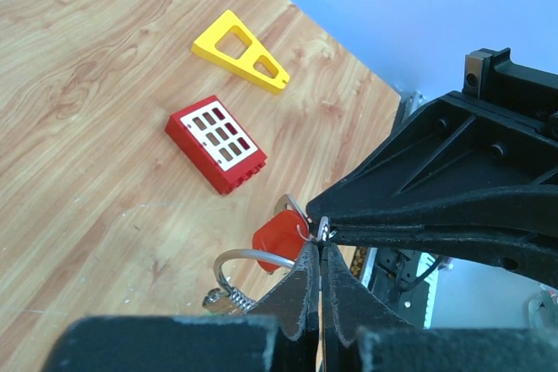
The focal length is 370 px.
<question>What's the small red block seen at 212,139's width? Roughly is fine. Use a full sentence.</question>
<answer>To grasp the small red block seen at 212,139, the gripper must open about 7 centimetres.</answer>
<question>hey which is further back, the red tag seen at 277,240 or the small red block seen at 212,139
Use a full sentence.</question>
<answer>Of the red tag seen at 277,240 and the small red block seen at 212,139, the one sitting further away is the small red block.</answer>
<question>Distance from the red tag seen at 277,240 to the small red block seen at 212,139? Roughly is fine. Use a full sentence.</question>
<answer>The actual distance between the small red block seen at 212,139 and the red tag seen at 277,240 is close to 27 centimetres.</answer>
